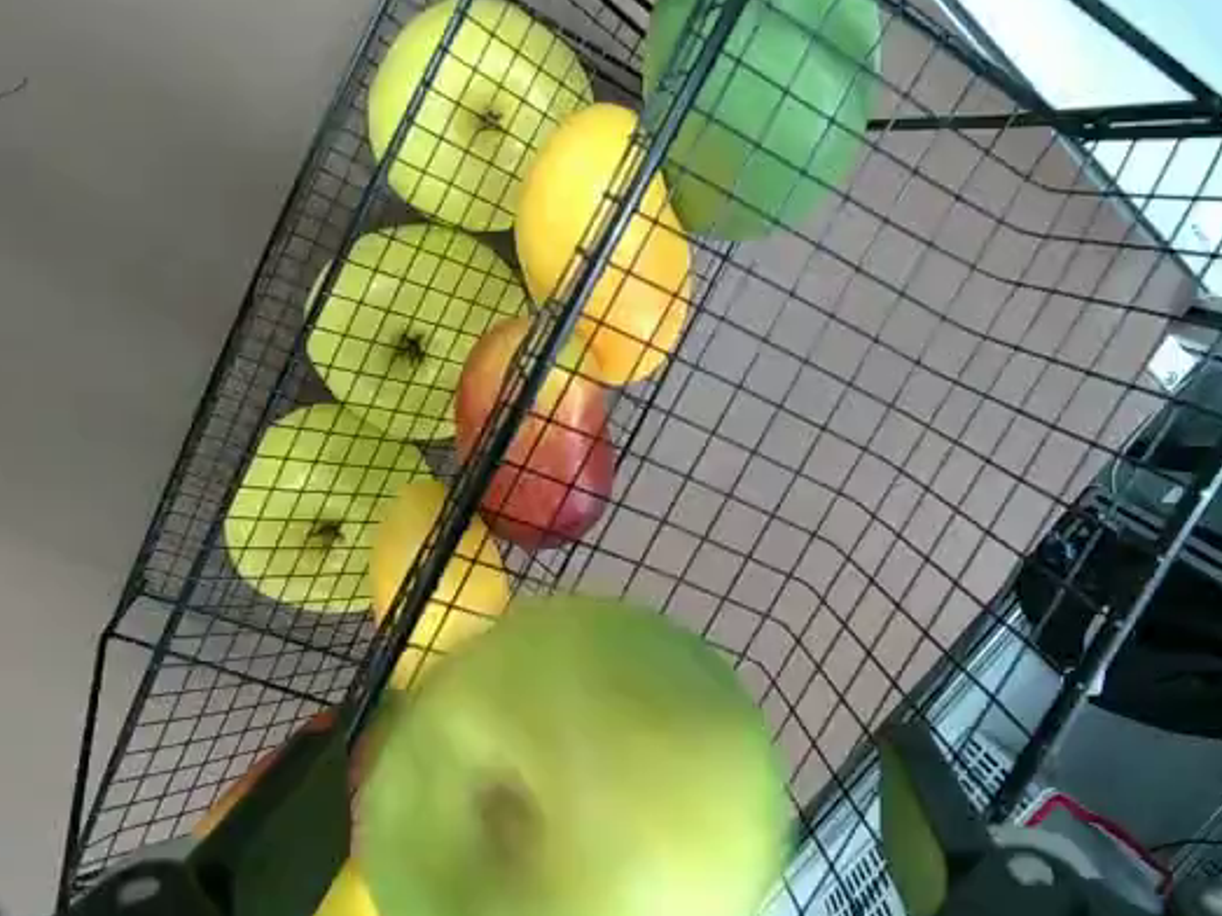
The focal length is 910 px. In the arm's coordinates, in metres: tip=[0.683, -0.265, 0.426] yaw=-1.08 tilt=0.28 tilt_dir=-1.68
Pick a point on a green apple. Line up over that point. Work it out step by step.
Green apple: at (575, 793)
Going straight down, the gripper lands at: (621, 729)
Offset right in the picture ~ -0.009 m
Offset up in the picture ~ -0.003 m
Picture right, in the arm's axes = (cos(yaw), sin(yaw)) = (cos(-1.08), sin(-1.08)) = (0.471, -0.882)
Picture up, in the arm's axes = (-sin(yaw), cos(yaw)) = (0.882, 0.471)
Move = offset right * picture right + offset up * picture up = -0.009 * (0.471, -0.882) + (-0.003) * (0.882, 0.471) = (-0.007, 0.007) m
Target = tip + move = (0.683, -0.265) + (-0.007, 0.007) = (0.676, -0.258) m
Length of the move = sqrt((-0.007)**2 + 0.007**2) = 0.010 m
Lined up to begin with (within 0.02 m)? 0.010 < 0.02, so yes
